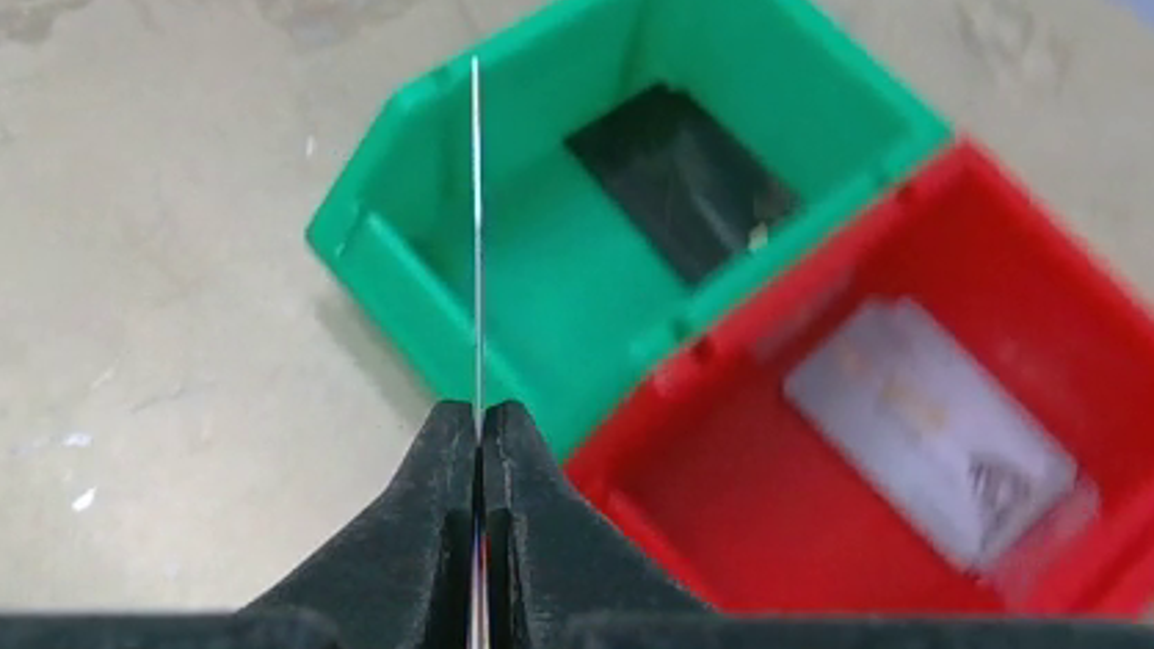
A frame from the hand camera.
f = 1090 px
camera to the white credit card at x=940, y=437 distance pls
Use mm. That's 380 mm.
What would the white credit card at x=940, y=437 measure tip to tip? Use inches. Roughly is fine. close to 4 in
